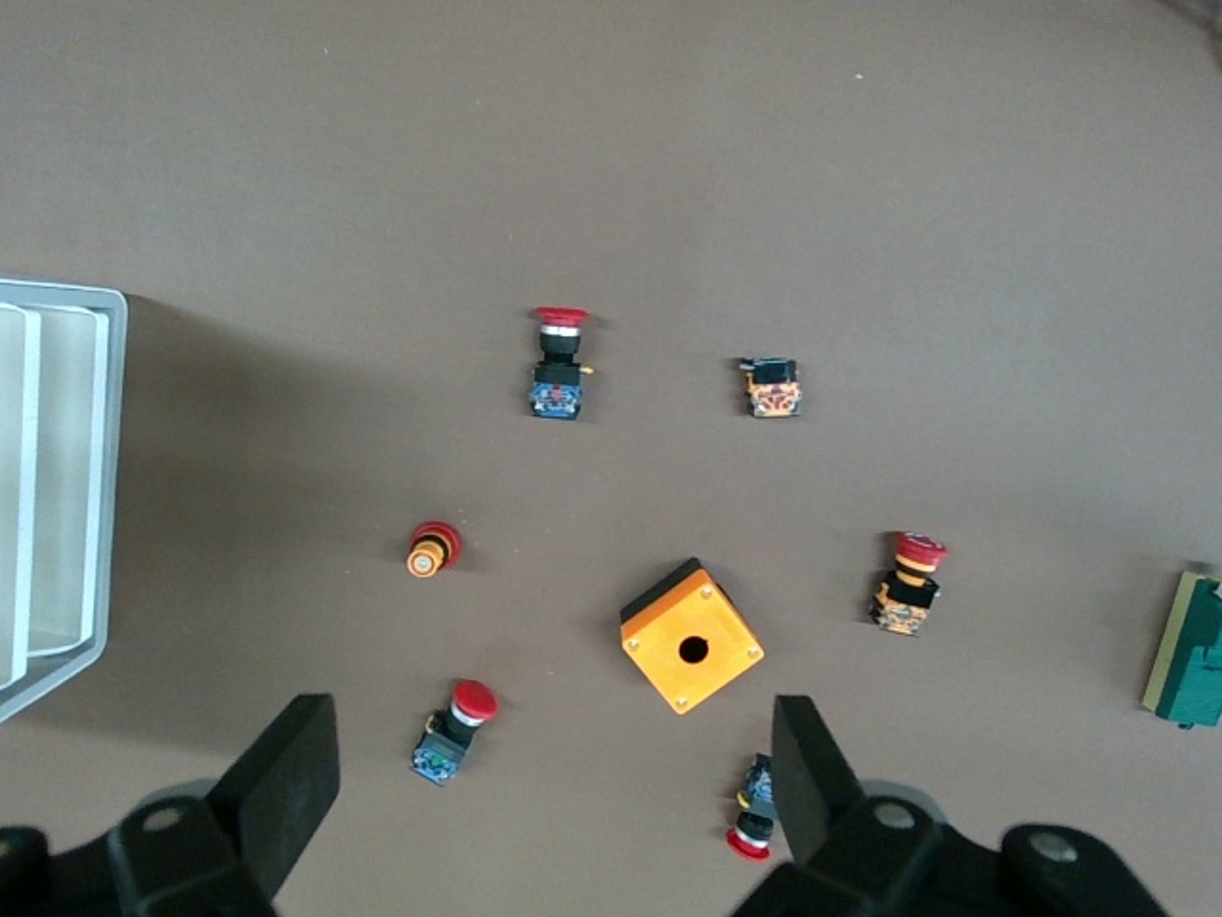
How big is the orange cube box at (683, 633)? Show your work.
Physical size ~ 8.9 cm
Endpoints: (651, 589), (722, 686)
Size in the image = sqrt((722 - 651)**2 + (686 - 589)**2) = 120 px
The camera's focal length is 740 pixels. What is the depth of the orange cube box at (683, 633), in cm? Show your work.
Distance = focal length * physical size / size in the image = 740 * 8.9 / 120 = 54.9 cm
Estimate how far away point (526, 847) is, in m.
0.627
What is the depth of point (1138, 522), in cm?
59.2
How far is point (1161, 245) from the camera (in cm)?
55.3
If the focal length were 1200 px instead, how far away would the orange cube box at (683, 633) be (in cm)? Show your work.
Distance = focal length * physical size / size in the image = 1200 * 8.9 / 120 = 89.0 cm
